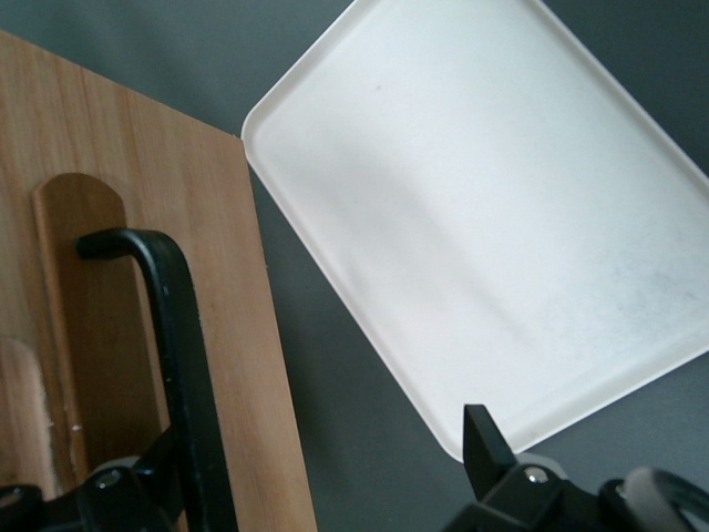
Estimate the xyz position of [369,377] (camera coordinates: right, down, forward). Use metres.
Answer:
(0.009, 0.101, 0.389)

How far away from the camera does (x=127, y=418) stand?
0.452 ft

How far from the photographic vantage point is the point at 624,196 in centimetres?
31.0

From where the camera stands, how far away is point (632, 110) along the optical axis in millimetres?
302

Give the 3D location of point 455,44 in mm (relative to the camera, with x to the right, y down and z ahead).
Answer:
(79, -182, 349)

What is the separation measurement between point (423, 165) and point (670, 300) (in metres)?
0.21

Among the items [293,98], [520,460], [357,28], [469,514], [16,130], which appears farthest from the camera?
[293,98]

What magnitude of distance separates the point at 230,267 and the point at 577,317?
0.26 m

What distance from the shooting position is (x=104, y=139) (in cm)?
16.5

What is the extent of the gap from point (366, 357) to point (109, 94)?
0.940 ft

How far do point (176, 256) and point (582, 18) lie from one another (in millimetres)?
342

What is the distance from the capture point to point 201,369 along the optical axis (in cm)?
12.0

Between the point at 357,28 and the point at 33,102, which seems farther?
the point at 357,28

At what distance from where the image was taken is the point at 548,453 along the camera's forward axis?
0.34 m

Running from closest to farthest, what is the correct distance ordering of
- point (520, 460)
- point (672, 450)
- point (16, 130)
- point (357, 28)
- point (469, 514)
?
point (469, 514) < point (520, 460) < point (16, 130) < point (672, 450) < point (357, 28)

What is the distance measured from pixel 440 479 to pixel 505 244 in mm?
210

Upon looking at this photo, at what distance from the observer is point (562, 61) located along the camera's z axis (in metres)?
0.32

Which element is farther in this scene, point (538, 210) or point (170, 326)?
point (538, 210)

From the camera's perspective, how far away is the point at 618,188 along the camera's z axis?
311 mm

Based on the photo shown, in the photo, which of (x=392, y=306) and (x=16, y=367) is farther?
(x=392, y=306)

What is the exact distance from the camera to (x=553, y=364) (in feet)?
1.09

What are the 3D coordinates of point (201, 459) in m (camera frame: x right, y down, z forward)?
(-0.041, 0.050, 0.110)

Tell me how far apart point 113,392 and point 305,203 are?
28.7 centimetres
